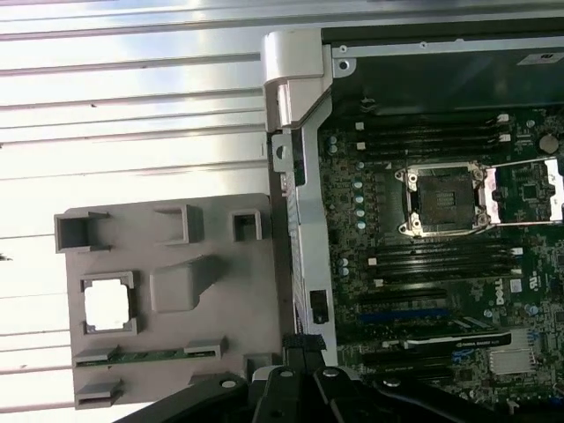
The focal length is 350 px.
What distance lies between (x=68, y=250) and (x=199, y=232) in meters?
0.122

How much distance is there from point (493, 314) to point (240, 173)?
0.999 ft

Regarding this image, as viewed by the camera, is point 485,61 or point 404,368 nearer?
point 485,61

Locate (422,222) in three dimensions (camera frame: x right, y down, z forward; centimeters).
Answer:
(14.5, 0.7, 35.8)

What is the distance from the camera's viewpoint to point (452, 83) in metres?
0.288

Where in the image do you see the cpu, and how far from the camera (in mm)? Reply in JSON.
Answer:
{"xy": [107, 307], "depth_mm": 346}

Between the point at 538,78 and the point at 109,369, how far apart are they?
48.9 cm

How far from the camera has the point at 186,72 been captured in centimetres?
37.8

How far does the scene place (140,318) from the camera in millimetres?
360

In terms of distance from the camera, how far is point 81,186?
14.57 inches

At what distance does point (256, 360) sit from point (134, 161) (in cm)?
24.6

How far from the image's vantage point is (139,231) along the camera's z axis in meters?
0.364

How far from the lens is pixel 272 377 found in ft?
0.355

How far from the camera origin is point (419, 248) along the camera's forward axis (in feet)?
1.177

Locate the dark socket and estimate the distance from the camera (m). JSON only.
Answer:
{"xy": [440, 198], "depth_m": 0.360}

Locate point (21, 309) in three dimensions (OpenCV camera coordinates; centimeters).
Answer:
(-27.5, 9.9, 36.4)

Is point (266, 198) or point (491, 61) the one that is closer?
point (491, 61)

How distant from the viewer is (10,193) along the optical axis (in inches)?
14.51
